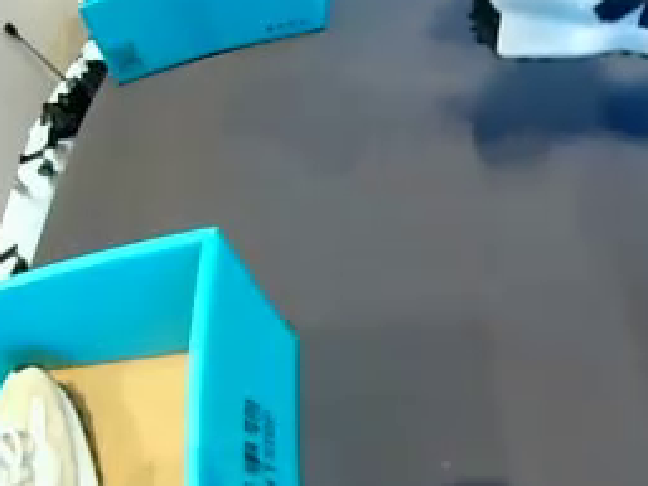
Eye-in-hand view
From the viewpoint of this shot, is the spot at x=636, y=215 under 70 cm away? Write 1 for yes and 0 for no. 1
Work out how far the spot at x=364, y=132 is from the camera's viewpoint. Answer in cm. 51.2 cm.
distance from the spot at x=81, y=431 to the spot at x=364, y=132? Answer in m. 0.366 m.
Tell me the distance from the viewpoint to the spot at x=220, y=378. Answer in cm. 26.6 cm.
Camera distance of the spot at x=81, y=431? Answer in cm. 38.7 cm.
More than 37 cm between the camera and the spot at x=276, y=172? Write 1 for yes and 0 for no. 1
